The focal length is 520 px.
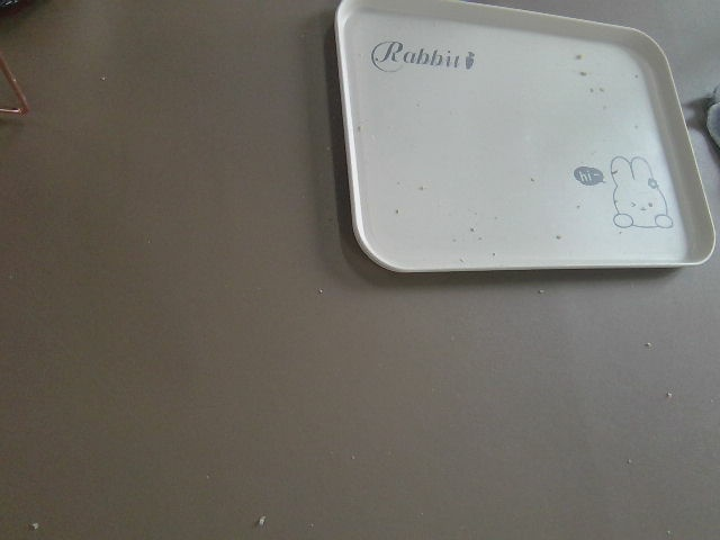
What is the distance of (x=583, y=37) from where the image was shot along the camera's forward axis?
1.498 ft

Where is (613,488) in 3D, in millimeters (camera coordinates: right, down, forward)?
(171, 146, 354)

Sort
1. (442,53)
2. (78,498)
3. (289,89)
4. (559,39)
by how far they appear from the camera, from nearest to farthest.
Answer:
(78,498) → (289,89) → (442,53) → (559,39)

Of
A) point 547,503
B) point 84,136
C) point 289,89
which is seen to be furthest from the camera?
point 289,89

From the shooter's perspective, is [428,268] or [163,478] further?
[428,268]

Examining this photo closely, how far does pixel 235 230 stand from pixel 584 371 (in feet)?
0.852

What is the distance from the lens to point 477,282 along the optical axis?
0.366 metres

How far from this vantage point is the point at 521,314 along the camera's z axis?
36.9 cm

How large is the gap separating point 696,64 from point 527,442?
0.406m

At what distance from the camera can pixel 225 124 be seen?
13.54 inches

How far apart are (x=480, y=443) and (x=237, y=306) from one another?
0.177 meters

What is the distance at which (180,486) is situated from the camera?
0.281 metres

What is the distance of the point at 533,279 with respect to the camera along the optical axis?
0.380 m

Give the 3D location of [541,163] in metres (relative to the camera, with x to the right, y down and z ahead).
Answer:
(0.141, -0.085, 0.408)

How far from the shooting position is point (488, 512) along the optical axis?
0.325 meters

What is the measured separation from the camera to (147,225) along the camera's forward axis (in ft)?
1.026

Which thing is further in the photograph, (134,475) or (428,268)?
(428,268)

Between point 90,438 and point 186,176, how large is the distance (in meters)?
0.160

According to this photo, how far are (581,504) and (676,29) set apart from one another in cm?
44.8

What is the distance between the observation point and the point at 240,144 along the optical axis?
343mm

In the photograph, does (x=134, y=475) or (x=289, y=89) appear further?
(x=289, y=89)

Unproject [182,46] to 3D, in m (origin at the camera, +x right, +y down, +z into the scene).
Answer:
(-0.119, -0.152, 0.350)

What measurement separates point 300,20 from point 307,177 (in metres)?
0.124
